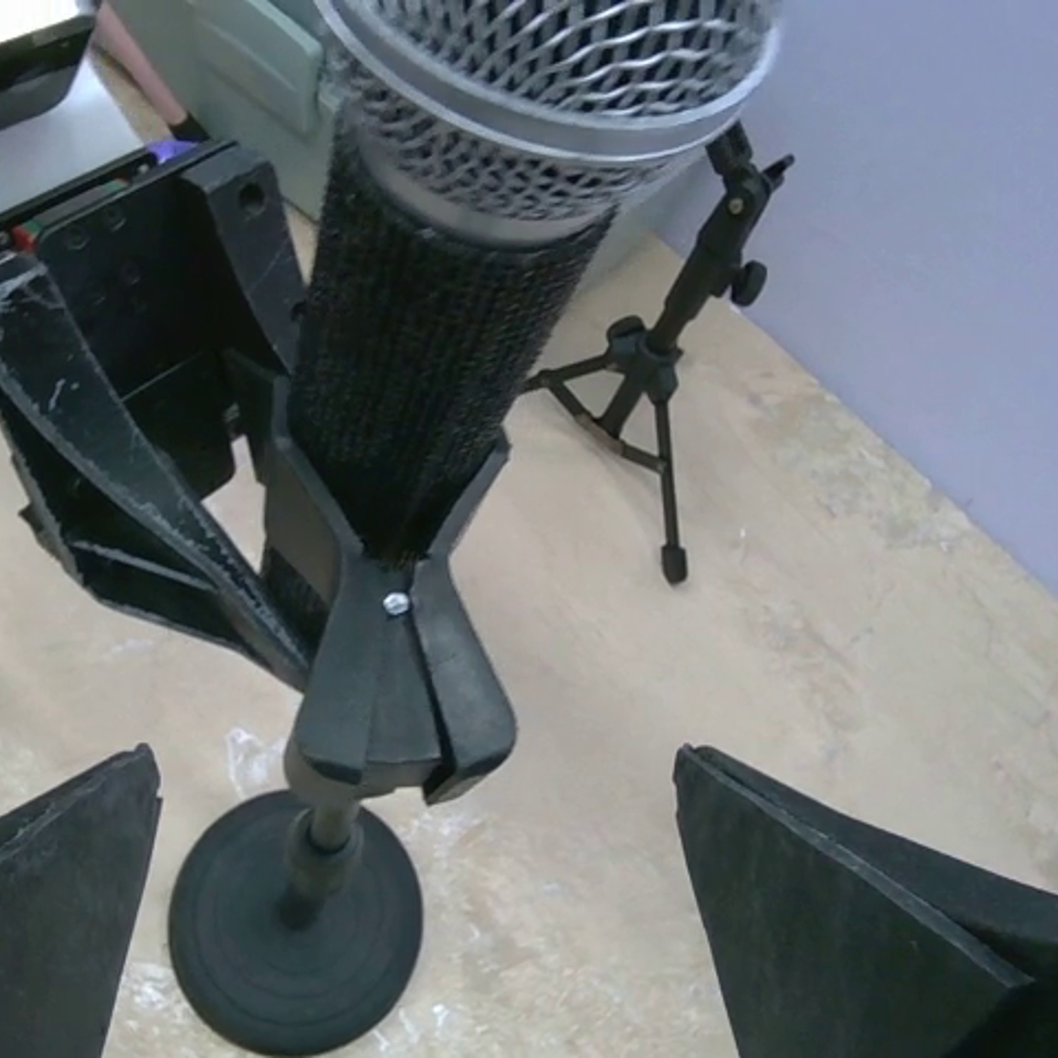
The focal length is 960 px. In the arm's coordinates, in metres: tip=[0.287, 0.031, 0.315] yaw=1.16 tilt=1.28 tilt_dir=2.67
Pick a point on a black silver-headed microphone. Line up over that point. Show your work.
Black silver-headed microphone: pixel (527, 104)
Where the gripper would land: (288, 989)
Offset right in the picture: about -0.004 m
Offset up in the picture: about 0.040 m
Picture right, in the arm's axes = (cos(yaw), sin(yaw)) = (cos(1.16), sin(1.16)) = (0.399, 0.917)
Picture up, in the arm's axes = (-sin(yaw), cos(yaw)) = (-0.917, 0.399)
Move = offset right * picture right + offset up * picture up = -0.004 * (0.399, 0.917) + 0.040 * (-0.917, 0.399) = (-0.038, 0.012) m
New position = tip + move = (0.287, 0.031) + (-0.038, 0.012) = (0.249, 0.043) m
Distance to move = sqrt((-0.038)^2 + 0.012^2) = 0.040 m
Lined up already (within 0.02 m)? 0.040 >= 0.02, so no
